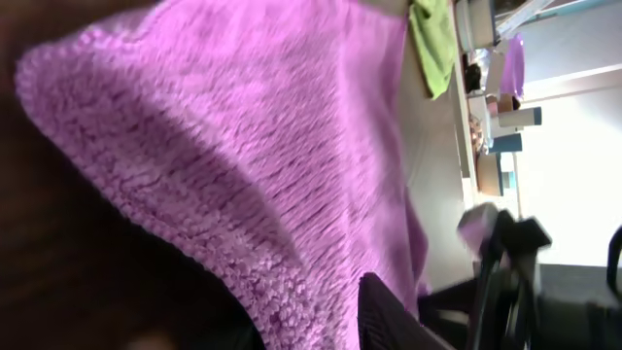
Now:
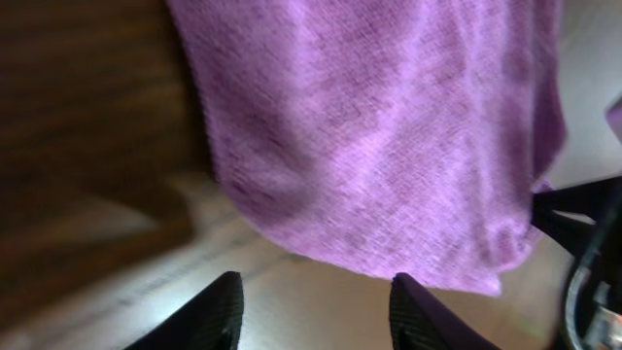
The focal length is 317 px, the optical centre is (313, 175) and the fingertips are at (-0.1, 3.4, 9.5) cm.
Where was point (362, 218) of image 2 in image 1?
out of view
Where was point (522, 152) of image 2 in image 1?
[403, 264]
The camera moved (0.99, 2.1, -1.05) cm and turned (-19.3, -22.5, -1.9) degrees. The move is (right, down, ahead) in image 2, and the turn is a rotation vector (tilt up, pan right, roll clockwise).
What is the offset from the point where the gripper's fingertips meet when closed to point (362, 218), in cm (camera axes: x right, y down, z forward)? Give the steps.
In image 1: out of view, so can't triangulate
Estimated depth ~ 14.4 cm
Right of the camera = (x - centre x) * depth / focal length = (362 - 313) * 14.4 / 317 = 2.2 cm
Down from the camera = (y - centre y) * depth / focal length = (218 - 175) * 14.4 / 317 = 2.0 cm
Offset = (right, down, depth) - fingertips = (2.2, 2.0, 14.4) - (-0.1, 3.4, 9.5) = (2.3, -1.4, 4.9) cm
Would the fingertips close on that exact spot? no
